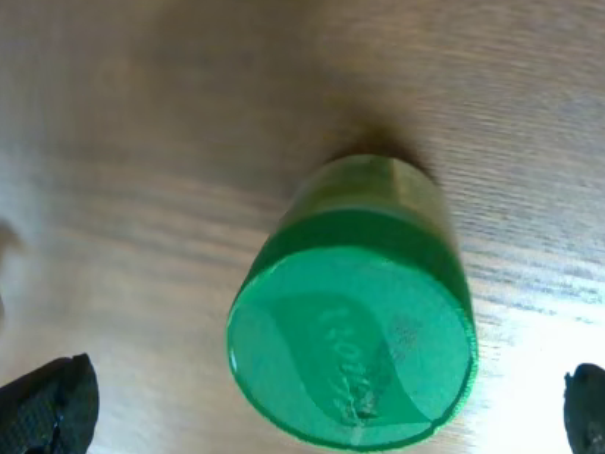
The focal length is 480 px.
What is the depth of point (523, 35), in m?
0.162
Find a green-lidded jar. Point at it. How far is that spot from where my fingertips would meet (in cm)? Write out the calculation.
Where the fingertips would meet: pixel (317, 389), depth ≈ 9.5 cm
Green-lidded jar: pixel (354, 334), depth ≈ 11.8 cm
Ahead = object depth - fingertip depth = 11.8 - 9.5 = 2.3 cm
Right of the fingertips ≈ 0.9 cm
Down from the fingertips ≈ -0.5 cm
Straight-line distance = √(ahead² + right² + down²) = √(2.3² + 0.9² + (-0.5)²) = 2.5 cm
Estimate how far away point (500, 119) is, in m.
0.173
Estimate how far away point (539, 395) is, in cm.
21.7
